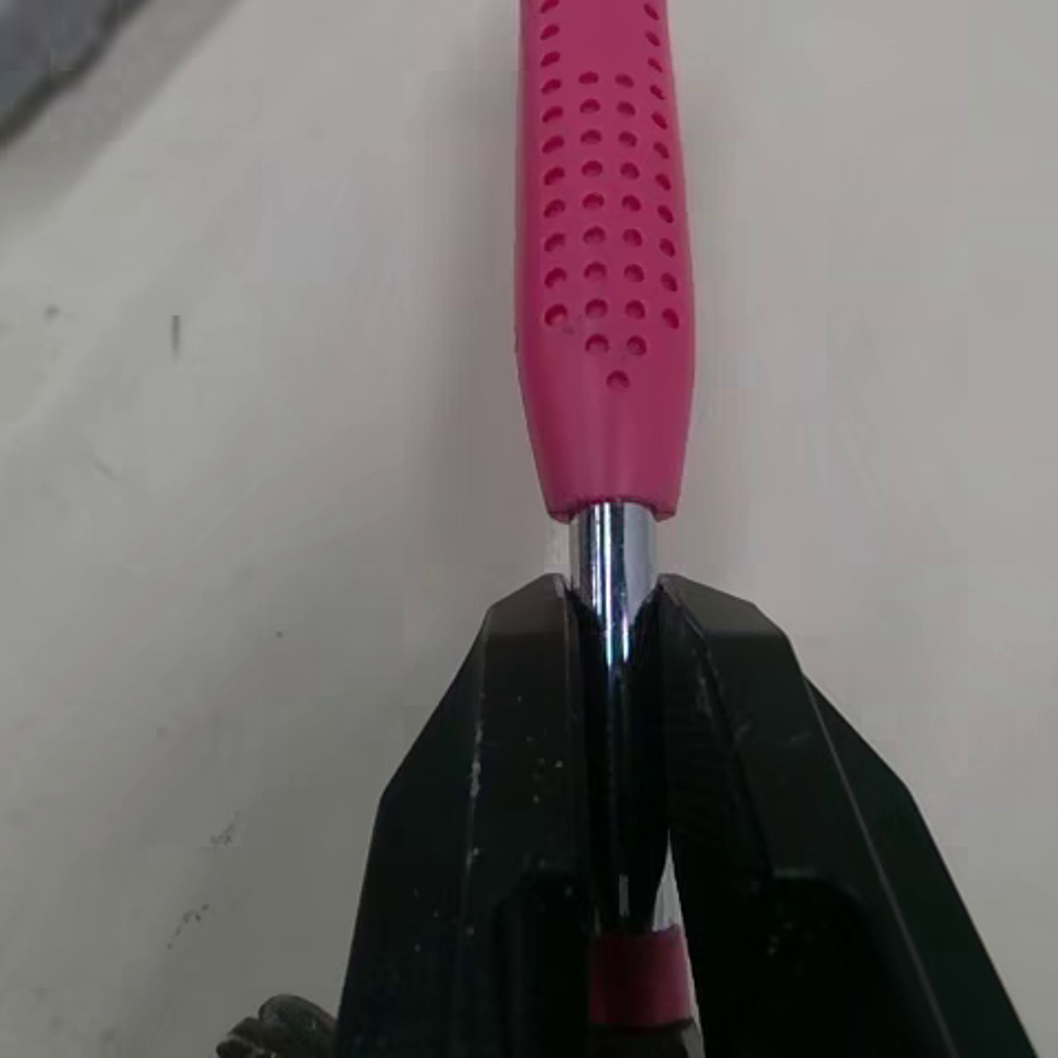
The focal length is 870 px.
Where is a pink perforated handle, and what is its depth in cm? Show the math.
Pixel: (605, 331)
Edges: (519, 260), (688, 260)
Size in the image = 688 - 519 = 169 px
Real size ≈ 2.0 cm
Distance = focal length · real size / size in the image = 870 · 2.0 / 169 = 10.3 cm
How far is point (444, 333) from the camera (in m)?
0.149
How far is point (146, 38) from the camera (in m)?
0.157
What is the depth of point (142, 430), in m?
0.140
